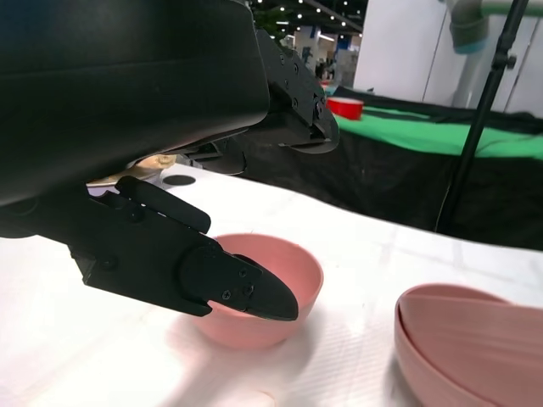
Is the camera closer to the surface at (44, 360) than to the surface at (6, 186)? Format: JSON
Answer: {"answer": false}
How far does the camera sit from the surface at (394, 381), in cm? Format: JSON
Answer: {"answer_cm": 25.2}
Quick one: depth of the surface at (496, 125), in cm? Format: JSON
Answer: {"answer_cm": 94.1}
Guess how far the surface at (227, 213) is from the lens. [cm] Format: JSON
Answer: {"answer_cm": 51.1}
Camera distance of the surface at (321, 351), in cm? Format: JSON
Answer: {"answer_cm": 27.3}
